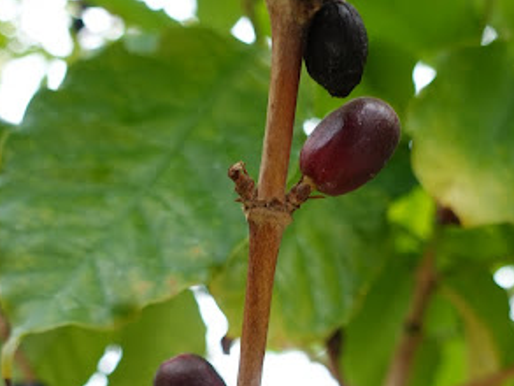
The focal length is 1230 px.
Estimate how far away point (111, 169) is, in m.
0.220
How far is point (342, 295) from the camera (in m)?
0.240
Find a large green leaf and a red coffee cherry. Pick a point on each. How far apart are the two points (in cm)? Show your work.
Large green leaf: pixel (125, 181), depth ≈ 21.8 cm
Red coffee cherry: pixel (349, 146), depth ≈ 15.5 cm
Offset in the image plane ≈ 3.8 cm
Depth offset = 21.8 - 15.5 = 6.3 cm
Total distance = sqrt(offset in the image plane^2 + depth offset^2) = sqrt(3.8^2 + 6.3^2) = 7.4 cm
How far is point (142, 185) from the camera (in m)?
0.217
